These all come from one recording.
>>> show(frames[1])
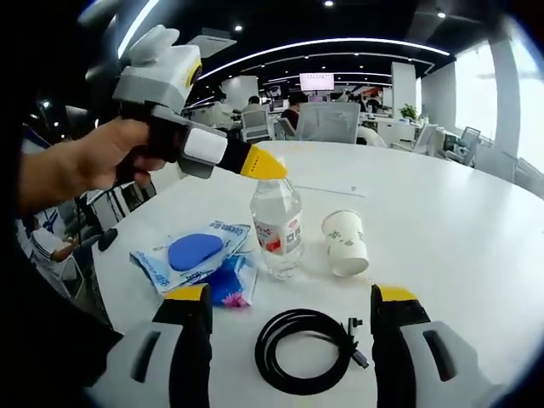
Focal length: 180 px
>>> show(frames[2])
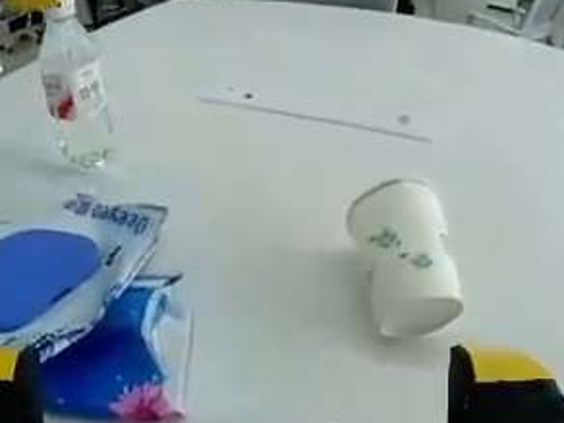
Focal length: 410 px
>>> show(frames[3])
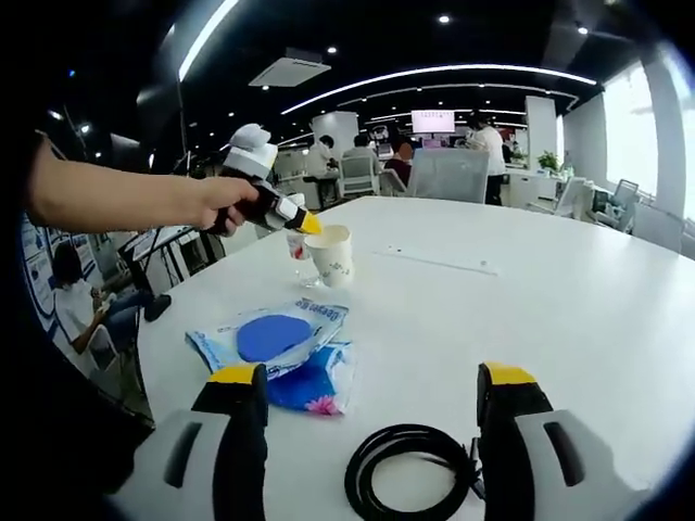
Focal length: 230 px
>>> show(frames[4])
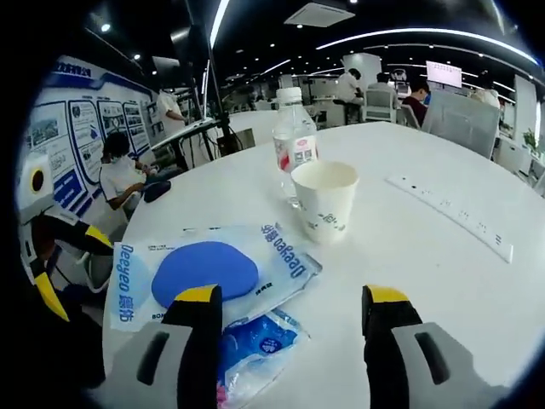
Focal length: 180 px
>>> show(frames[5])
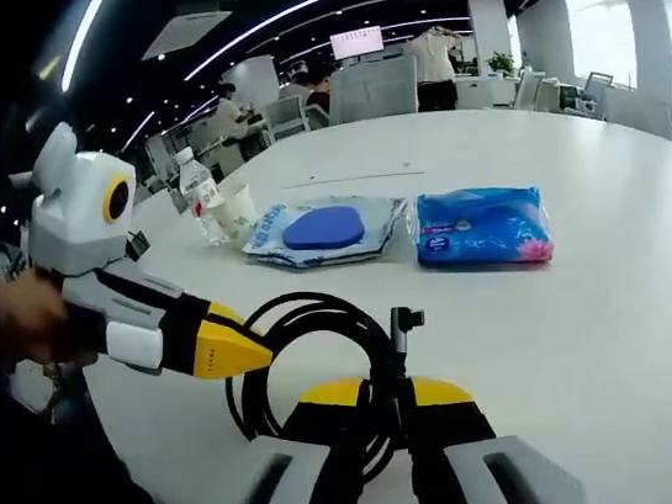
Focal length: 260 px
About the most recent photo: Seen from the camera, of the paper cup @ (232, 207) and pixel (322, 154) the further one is pixel (322, 154).
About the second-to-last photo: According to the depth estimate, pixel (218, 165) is 20.9 inches from the camera.
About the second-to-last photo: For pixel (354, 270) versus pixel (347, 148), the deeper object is pixel (347, 148).
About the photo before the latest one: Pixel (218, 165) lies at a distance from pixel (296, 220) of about 15.1 inches.
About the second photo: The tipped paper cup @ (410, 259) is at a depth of 9.0 inches.
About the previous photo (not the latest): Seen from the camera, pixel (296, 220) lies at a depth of 10.4 inches.
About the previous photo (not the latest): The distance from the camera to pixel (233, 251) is 7.3 inches.
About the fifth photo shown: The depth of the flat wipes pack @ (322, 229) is 13.0 inches.
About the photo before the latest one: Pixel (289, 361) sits 4.4 inches from the camera.
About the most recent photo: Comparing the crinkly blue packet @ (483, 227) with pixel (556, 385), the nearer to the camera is pixel (556, 385).
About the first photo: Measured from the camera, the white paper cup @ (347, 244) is 9.0 inches away.
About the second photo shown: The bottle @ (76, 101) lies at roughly 13.1 inches from the camera.
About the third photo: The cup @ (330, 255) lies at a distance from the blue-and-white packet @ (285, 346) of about 5.8 inches.
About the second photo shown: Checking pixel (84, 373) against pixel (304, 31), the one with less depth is pixel (84, 373).
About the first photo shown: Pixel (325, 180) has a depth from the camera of 21.4 inches.
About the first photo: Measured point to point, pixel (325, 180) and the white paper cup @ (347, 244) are 13.5 inches apart.
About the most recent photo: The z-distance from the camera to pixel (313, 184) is 20.2 inches.
